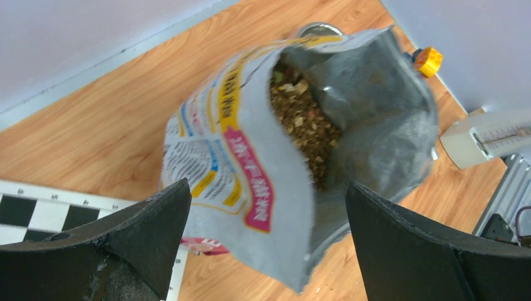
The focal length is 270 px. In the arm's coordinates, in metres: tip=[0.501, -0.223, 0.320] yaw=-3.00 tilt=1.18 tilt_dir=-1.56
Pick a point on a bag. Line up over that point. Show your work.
Bag: pixel (260, 212)
Spot straight below the gripper: (237, 199)
Error right in the image ~ 0.017 m
Error up in the image ~ -0.011 m
Image right, in the arm's axes = (cos(yaw), sin(yaw)) = (cos(-3.00), sin(-3.00)) = (-0.990, -0.141)
Image up, in the arm's axes = (-sin(yaw), cos(yaw)) = (0.141, -0.990)
Move = error right * image right + error up * image up = 0.017 * (-0.990, -0.141) + (-0.011) * (0.141, -0.990) = (-0.018, 0.008) m
New position = tip + move = (0.501, -0.223) + (-0.018, 0.008) = (0.483, -0.215) m
Length of the move = sqrt((-0.018)**2 + 0.008**2) = 0.01970 m
Lined up already (within 0.02 m)? 0.01970 < 0.02, so yes
